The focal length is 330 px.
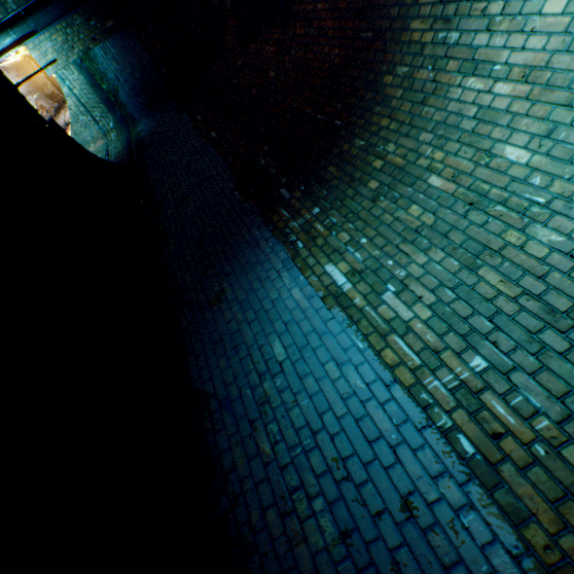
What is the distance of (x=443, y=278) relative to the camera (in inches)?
91.7

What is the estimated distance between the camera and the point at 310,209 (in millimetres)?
3580

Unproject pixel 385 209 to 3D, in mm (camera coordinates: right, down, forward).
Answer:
(878, -688, 2988)

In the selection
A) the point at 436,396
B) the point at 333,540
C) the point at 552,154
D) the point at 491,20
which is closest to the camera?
the point at 333,540

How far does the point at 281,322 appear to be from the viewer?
2.77 m

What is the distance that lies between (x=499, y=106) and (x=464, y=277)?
1328 millimetres

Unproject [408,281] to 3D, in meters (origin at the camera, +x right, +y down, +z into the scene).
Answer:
(0.90, -0.04, 2.46)

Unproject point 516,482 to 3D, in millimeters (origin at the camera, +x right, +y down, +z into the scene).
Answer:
(1081, 925, 1518)

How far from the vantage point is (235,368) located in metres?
2.66

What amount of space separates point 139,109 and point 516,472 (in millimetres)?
12222

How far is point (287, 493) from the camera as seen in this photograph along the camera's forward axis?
1.90m

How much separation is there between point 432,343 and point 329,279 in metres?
1.02

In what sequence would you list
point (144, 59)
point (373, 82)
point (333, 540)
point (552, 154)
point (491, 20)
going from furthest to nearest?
point (144, 59), point (373, 82), point (491, 20), point (552, 154), point (333, 540)

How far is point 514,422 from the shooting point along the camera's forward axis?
5.46 ft

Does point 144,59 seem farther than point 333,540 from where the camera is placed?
Yes

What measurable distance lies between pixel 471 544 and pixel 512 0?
11.2 feet

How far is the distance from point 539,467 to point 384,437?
28.3 inches

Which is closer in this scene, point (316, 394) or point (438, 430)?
point (438, 430)

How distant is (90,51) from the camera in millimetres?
9367

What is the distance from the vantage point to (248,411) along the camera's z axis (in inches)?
92.7

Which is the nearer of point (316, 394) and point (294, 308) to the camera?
point (316, 394)

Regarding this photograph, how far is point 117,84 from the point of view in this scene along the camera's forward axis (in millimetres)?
9989

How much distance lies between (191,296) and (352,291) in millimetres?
1771
